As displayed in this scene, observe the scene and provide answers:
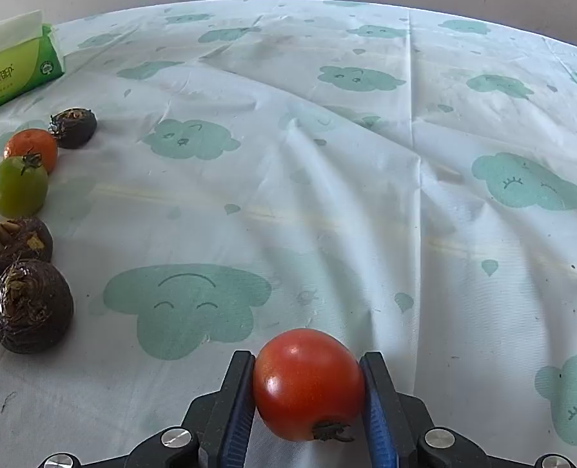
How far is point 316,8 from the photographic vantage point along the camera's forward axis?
438 millimetres

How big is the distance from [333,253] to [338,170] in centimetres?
5.4

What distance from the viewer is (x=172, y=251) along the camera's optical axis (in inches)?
6.65

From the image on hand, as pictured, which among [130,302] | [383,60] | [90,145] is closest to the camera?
[130,302]

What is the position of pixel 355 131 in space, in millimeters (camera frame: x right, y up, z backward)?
(38, 60, -221)

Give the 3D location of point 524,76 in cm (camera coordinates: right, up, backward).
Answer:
(21.3, 14.9, -29.7)

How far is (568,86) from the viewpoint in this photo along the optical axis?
29.2 centimetres

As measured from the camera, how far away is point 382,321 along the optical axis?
13.7 centimetres

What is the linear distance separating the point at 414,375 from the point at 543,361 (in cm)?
5.2

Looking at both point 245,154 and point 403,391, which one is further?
point 245,154

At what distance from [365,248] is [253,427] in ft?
0.277

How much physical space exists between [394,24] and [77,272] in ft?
1.319

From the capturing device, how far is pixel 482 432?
0.345 ft

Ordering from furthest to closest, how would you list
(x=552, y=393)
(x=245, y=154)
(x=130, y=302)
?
(x=245, y=154) > (x=130, y=302) > (x=552, y=393)

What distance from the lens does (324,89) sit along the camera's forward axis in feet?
0.881

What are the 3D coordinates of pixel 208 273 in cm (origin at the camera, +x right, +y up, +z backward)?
(-3.3, -1.6, -15.9)

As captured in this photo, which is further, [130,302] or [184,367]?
[130,302]

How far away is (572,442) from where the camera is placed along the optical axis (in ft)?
0.315

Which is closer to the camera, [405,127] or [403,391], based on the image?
[403,391]

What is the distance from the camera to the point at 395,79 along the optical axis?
0.916 ft

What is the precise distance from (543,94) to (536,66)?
0.079m

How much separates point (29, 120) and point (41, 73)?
10.0cm

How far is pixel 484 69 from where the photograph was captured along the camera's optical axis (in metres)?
0.301
